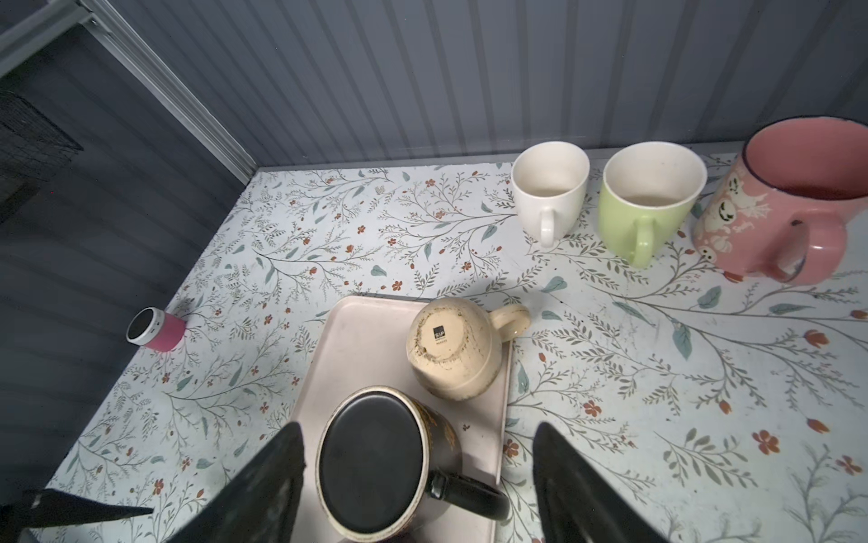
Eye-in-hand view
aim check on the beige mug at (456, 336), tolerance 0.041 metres no
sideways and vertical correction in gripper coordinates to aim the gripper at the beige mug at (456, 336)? right by 0.032 metres, then down by 0.097 metres
